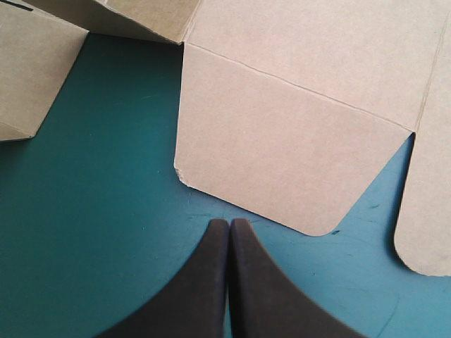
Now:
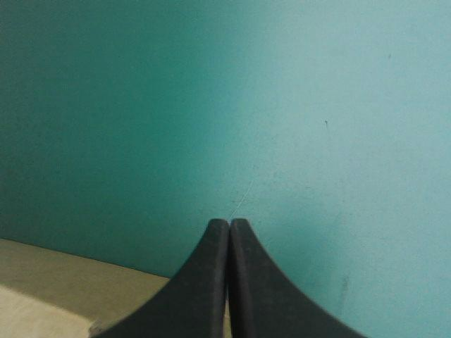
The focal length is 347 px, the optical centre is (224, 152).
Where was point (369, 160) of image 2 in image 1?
out of view
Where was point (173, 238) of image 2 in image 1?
out of view
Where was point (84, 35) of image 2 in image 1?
out of view
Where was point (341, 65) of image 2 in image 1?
out of view
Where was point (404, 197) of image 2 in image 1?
out of view
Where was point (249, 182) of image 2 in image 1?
out of view
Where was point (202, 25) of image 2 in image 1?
out of view
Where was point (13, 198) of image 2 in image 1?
out of view
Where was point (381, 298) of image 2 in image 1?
out of view
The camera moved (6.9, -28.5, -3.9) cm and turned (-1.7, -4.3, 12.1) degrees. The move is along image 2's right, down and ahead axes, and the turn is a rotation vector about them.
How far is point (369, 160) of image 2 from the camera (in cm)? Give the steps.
Same point in image 1: out of view, so can't triangulate
Depth: about 31.9 cm
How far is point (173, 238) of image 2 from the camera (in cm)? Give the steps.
Same point in image 1: out of view, so can't triangulate
Depth: about 34.0 cm
